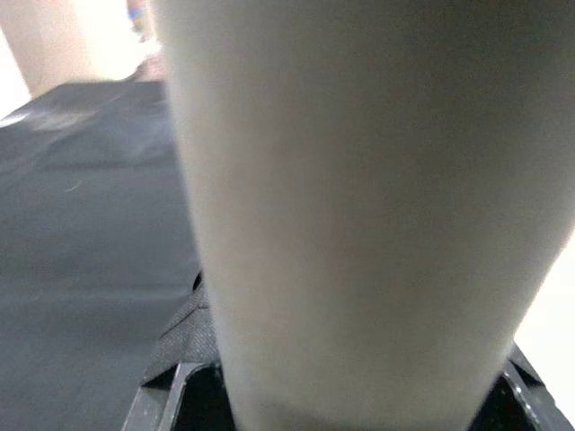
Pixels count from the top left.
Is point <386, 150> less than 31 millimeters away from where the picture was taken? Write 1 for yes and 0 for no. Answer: 0
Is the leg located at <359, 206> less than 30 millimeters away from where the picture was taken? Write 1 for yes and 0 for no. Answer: 0
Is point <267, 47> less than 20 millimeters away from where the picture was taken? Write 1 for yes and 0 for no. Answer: 0
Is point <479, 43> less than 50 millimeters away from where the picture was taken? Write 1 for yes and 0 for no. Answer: 1
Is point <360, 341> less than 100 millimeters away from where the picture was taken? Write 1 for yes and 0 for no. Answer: 1
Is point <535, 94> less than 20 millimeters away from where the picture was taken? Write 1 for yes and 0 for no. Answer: 0
